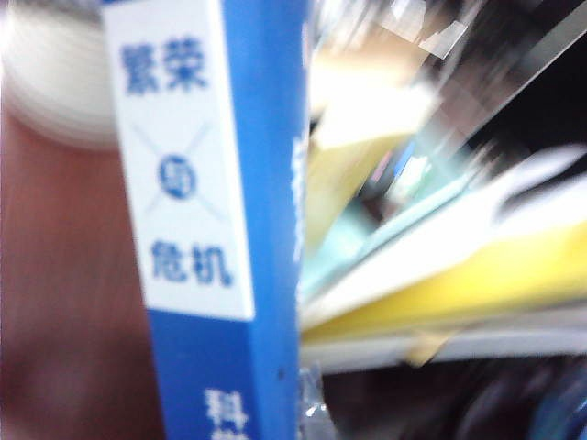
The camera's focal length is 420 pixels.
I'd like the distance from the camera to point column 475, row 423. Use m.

0.279

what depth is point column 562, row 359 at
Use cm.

24.6

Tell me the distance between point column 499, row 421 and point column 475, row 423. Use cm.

1.6

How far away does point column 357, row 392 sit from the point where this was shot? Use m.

0.310

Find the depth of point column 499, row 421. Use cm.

27.1

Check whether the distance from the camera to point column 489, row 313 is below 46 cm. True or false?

True

